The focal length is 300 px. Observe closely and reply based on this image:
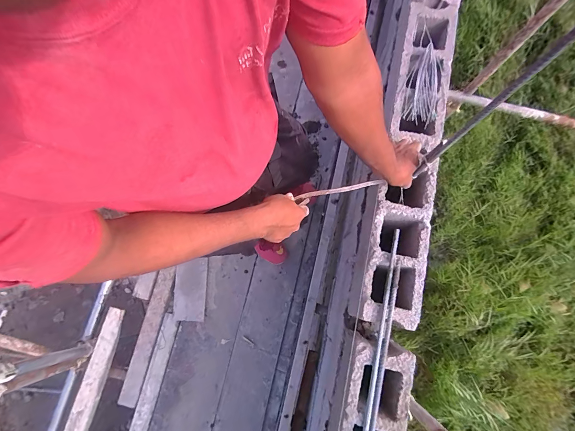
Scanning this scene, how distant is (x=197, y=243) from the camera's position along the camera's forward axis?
0.443 meters

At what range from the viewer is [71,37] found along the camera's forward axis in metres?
0.163

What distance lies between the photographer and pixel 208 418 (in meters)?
1.284

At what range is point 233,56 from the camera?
10.21 inches

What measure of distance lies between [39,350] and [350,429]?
169.2 cm

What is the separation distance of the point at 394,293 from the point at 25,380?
148.2 cm

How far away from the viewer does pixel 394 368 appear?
586 millimetres

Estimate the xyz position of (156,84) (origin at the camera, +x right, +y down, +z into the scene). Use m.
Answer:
(-0.093, -0.092, 0.219)

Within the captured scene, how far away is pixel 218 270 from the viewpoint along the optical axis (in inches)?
56.81

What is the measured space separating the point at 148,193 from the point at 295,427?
1.406 metres

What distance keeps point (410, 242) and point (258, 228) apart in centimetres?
37.9

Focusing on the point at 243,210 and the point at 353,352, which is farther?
the point at 353,352

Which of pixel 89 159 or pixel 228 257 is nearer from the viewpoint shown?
pixel 89 159

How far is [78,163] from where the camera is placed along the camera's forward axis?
0.701 feet

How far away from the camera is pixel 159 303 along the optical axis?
56.20 inches

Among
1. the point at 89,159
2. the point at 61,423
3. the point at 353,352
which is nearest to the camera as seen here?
the point at 89,159

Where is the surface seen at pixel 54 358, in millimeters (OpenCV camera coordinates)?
(-978, 604, 1233)

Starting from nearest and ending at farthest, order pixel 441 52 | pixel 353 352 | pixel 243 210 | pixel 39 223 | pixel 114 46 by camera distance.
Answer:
pixel 114 46, pixel 39 223, pixel 243 210, pixel 353 352, pixel 441 52

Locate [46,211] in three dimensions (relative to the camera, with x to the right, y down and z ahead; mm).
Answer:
(-184, -3, 233)

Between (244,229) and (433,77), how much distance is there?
1.995ft

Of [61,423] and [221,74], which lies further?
[61,423]

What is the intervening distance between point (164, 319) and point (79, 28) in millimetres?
1458

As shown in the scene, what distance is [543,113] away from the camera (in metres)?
1.630
